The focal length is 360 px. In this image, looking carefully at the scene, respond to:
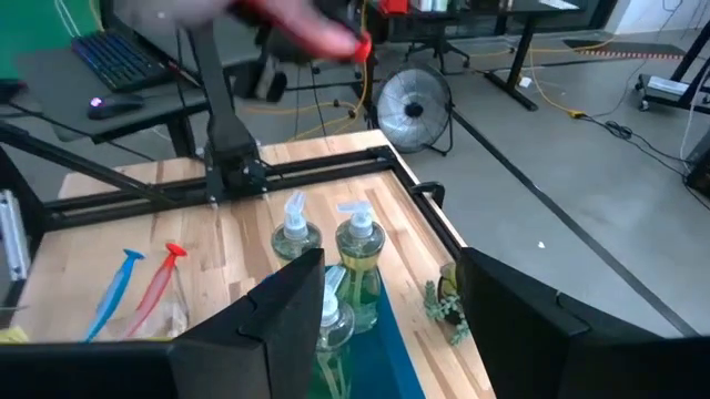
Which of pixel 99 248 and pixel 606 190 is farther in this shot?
pixel 606 190

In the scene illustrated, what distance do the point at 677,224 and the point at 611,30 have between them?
12.042 feet

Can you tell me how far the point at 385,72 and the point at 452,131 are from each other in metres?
1.15

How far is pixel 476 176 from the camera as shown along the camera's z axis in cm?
231.6

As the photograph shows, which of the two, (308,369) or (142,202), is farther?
(142,202)

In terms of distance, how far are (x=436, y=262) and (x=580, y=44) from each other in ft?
15.93

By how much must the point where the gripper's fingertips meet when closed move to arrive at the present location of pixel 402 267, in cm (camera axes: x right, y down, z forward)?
(6.4, 10.9, 55.5)

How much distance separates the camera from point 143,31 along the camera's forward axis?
112.1 centimetres

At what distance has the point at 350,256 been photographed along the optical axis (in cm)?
44.9

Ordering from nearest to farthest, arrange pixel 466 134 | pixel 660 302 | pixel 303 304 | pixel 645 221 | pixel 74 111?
pixel 303 304 → pixel 74 111 → pixel 660 302 → pixel 645 221 → pixel 466 134

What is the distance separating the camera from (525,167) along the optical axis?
2.42 meters

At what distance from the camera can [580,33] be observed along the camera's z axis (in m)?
4.67

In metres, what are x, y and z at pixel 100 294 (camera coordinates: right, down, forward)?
(-0.433, 0.158, 0.586)

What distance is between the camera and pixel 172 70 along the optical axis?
1013 mm

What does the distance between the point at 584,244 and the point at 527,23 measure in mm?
1970

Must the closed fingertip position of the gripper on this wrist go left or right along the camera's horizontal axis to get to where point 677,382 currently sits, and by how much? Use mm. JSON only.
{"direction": "right", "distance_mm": 25}

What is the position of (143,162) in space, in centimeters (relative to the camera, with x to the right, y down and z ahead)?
(-134.9, -22.7, 219.4)

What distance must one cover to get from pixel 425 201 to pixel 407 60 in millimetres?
3167

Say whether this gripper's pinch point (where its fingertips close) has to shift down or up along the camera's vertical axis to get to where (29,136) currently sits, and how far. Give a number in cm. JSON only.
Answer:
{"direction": "up", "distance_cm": 11.8}

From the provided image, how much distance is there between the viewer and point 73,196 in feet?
2.38

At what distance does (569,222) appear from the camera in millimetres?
2040

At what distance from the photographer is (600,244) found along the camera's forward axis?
1.92m

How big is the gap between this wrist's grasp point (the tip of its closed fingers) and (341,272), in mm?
242

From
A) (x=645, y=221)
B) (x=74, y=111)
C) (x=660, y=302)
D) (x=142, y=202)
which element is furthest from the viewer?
(x=645, y=221)

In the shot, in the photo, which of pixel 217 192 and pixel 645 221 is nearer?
pixel 217 192

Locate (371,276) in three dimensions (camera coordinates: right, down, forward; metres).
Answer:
(0.012, 0.105, 0.488)

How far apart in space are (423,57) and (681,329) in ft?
10.03
